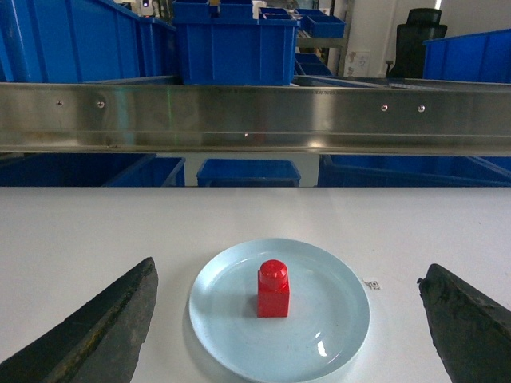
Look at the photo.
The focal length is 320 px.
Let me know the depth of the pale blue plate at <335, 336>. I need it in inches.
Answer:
Close to 12.1in.
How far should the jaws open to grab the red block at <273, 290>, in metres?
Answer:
roughly 0.030m
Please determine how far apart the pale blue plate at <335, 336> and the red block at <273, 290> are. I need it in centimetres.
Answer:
I'd say 7.5cm.
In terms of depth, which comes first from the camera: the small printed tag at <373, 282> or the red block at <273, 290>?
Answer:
The red block, by the look of it.
